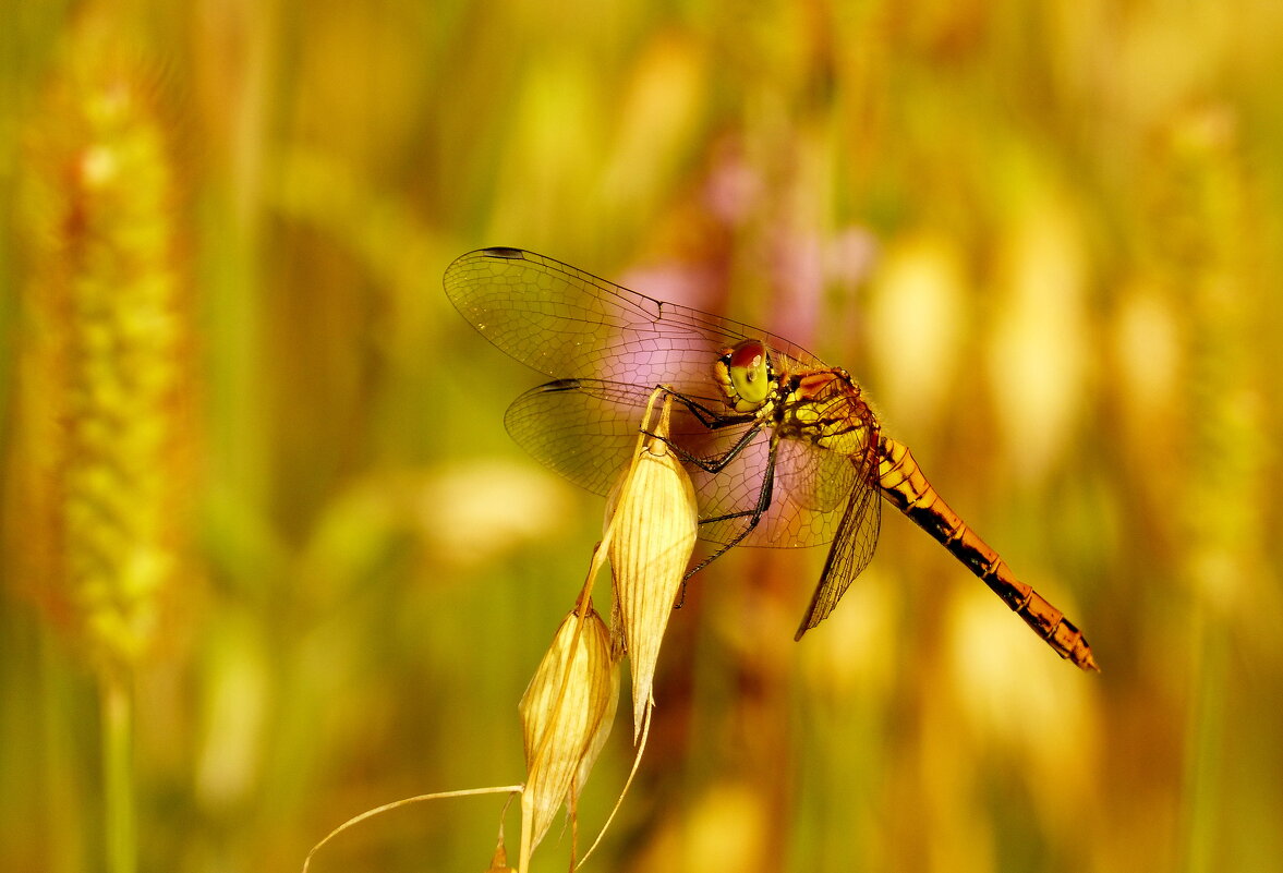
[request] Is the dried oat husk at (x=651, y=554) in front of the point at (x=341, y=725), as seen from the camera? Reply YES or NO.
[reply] YES
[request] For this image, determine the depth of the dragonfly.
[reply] roughly 103 mm
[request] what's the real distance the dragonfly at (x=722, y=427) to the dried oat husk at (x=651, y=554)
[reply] roughly 24 mm
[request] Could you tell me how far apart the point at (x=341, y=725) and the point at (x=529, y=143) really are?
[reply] roughly 66 mm
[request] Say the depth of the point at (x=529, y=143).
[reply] roughly 144 mm
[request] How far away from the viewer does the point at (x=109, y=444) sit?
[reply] roughly 102 mm
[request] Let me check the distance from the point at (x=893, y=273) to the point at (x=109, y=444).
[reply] roughly 78 mm
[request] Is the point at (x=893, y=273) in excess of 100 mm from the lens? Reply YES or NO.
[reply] YES
